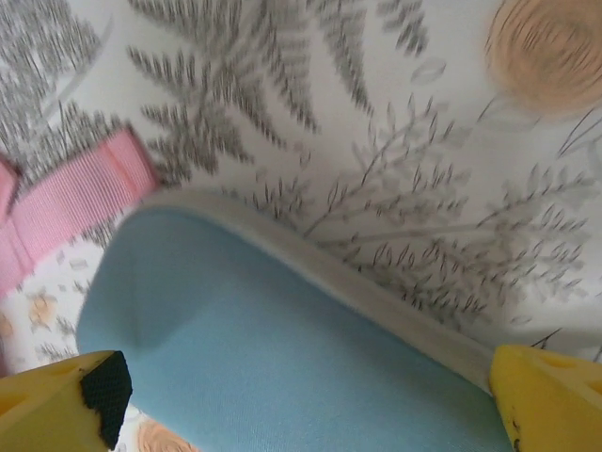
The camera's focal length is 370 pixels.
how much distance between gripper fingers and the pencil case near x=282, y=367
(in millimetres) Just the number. 12
